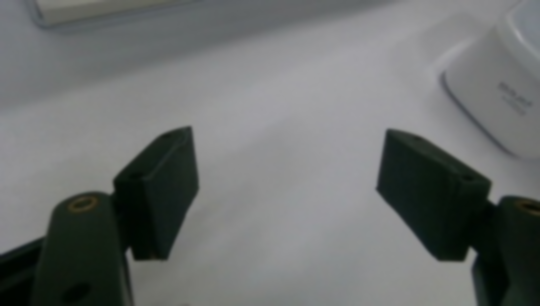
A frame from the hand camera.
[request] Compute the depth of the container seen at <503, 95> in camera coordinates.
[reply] 20.9 cm
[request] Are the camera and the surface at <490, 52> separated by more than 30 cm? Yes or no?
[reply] no
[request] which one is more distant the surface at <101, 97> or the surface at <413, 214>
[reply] the surface at <101, 97>
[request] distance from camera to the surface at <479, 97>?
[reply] 22.4 cm
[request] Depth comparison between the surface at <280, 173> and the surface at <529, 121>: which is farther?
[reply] the surface at <529, 121>
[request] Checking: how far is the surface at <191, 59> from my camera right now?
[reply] 18.0 cm
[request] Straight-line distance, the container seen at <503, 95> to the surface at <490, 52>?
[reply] 3.4 cm
